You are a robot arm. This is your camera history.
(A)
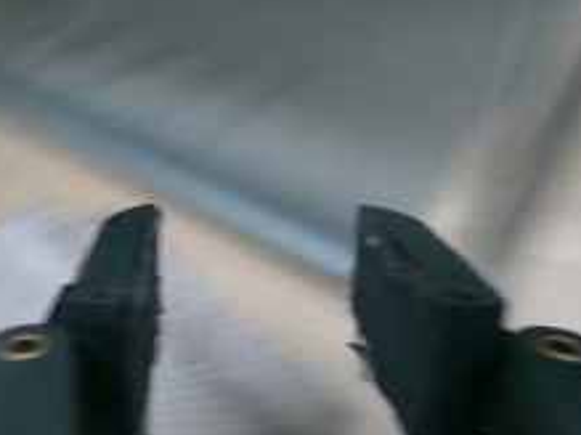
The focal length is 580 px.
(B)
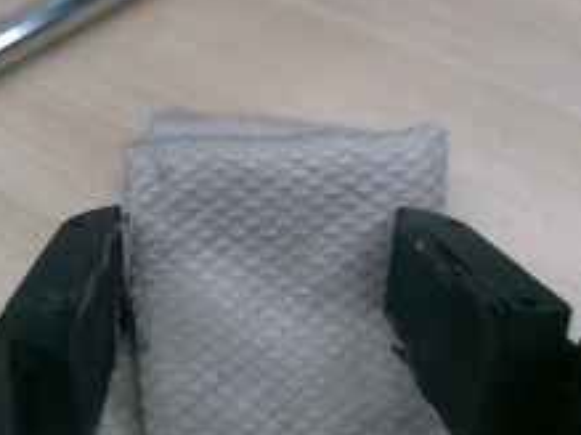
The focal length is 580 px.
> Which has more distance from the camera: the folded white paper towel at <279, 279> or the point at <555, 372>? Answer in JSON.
{"answer": "folded white paper towel at <279, 279>"}
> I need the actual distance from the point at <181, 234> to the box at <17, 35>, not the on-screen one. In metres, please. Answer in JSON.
{"answer_m": 0.082}
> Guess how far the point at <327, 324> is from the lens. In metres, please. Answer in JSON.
{"answer_m": 0.101}
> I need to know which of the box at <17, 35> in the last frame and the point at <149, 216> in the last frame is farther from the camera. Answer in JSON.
{"answer": "box at <17, 35> in the last frame"}
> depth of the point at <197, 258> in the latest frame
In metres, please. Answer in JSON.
{"answer_m": 0.103}
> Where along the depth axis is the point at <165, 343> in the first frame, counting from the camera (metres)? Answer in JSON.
{"answer_m": 0.170}
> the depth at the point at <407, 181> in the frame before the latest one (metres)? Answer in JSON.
{"answer_m": 0.212}
